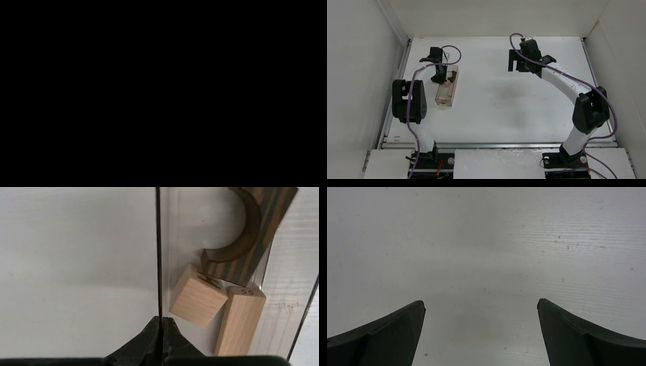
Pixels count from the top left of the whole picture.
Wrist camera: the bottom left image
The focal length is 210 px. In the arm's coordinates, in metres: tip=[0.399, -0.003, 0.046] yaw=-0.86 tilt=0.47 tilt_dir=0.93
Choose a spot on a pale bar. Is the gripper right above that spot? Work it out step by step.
Pale bar: pixel (240, 322)
Where the gripper would land: (167, 301)
Offset right in the image: about 0.059 m
Offset up in the image: about -0.008 m
Image right, in the arm's axes = (cos(yaw), sin(yaw)) = (cos(-0.86), sin(-0.86)) = (0.652, -0.758)
Image up, in the arm's axes = (-sin(yaw), cos(yaw)) = (0.758, 0.652)
Move = offset right * image right + offset up * image up = 0.059 * (0.652, -0.758) + (-0.008) * (0.758, 0.652) = (0.032, -0.050) m
Goal = tip + move = (0.399, -0.003) + (0.032, -0.050) = (0.431, -0.053) m
Length of the move = sqrt(0.032^2 + (-0.050)^2) = 0.059 m
Lined up (within 0.02 m)? 0.059 >= 0.02, so no
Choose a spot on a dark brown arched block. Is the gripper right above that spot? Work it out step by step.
Dark brown arched block: pixel (253, 227)
Where the gripper would land: (167, 301)
Offset right in the image: about 0.058 m
Offset up in the image: about 0.063 m
Image right, in the arm's axes = (cos(yaw), sin(yaw)) = (cos(-0.86), sin(-0.86)) = (0.652, -0.758)
Image up, in the arm's axes = (-sin(yaw), cos(yaw)) = (0.758, 0.652)
Move = offset right * image right + offset up * image up = 0.058 * (0.652, -0.758) + 0.063 * (0.758, 0.652) = (0.086, -0.003) m
Goal = tip + move = (0.399, -0.003) + (0.086, -0.003) = (0.485, -0.006) m
Length of the move = sqrt(0.086^2 + (-0.003)^2) = 0.086 m
Lined up (within 0.02 m)? 0.086 >= 0.02, so no
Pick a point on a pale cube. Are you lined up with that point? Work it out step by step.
Pale cube: pixel (195, 295)
Where the gripper would land: (167, 301)
Offset right in the image: about 0.024 m
Offset up in the image: about 0.020 m
Image right, in the arm's axes = (cos(yaw), sin(yaw)) = (cos(-0.86), sin(-0.86)) = (0.652, -0.758)
Image up, in the arm's axes = (-sin(yaw), cos(yaw)) = (0.758, 0.652)
Move = offset right * image right + offset up * image up = 0.024 * (0.652, -0.758) + 0.020 * (0.758, 0.652) = (0.031, -0.005) m
Goal = tip + move = (0.399, -0.003) + (0.031, -0.005) = (0.430, -0.008) m
Length of the move = sqrt(0.031^2 + (-0.005)^2) = 0.031 m
Lined up (within 0.02 m)? 0.031 >= 0.02, so no
